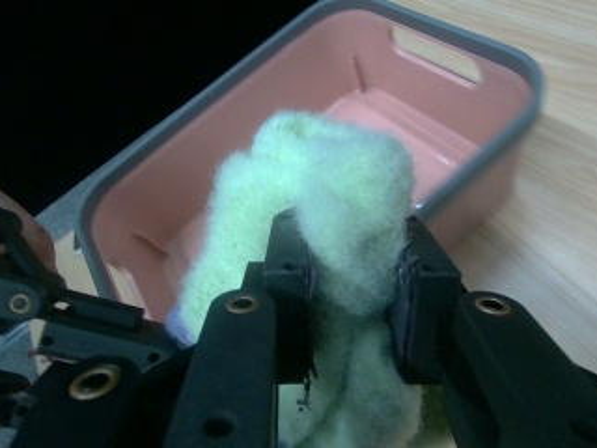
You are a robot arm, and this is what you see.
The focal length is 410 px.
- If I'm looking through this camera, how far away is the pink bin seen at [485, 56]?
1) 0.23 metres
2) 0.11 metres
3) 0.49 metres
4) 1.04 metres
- 1
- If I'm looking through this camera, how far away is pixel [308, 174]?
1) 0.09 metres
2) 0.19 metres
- 1
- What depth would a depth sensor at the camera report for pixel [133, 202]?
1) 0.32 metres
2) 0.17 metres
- 1
